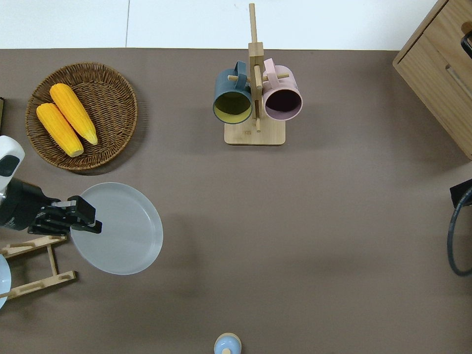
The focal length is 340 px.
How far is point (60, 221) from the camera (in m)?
0.557
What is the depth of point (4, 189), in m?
0.485
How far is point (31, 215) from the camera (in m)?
0.509
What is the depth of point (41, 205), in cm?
52.0
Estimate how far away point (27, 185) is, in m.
0.516
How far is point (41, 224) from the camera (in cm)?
55.3
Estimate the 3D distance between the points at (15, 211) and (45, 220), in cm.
5.3
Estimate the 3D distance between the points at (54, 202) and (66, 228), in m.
0.073
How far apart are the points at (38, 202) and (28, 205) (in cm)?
1.5
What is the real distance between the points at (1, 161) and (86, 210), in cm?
15.8
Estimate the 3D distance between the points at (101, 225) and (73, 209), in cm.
9.4
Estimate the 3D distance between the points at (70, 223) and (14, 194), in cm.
10.1
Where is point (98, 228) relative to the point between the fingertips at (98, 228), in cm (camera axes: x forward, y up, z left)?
-1.6, 0.2, -0.8
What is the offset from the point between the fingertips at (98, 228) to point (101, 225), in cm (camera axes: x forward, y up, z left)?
-1.3, 0.6, -1.2
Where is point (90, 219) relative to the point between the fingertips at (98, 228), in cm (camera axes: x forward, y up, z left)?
-2.8, 2.1, 0.0
